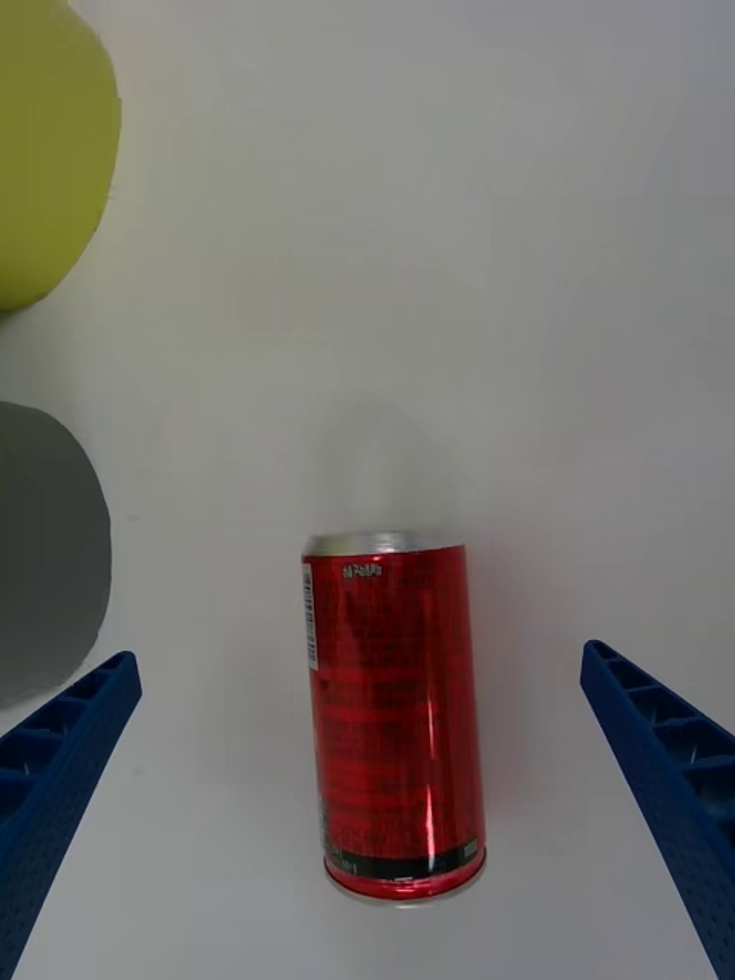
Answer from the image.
(1) The small red can — depth? A rough figure will do. Tell me briefly.
Solution: Estimated at 167 mm.
(2) Quick one: is the small red can under 38 mm wide?
Solution: no
(3) If you measured the small red can with a tape, what would you get along its longest side? A rough figure will do. Tell me briefly.
Solution: 98 mm, roughly.
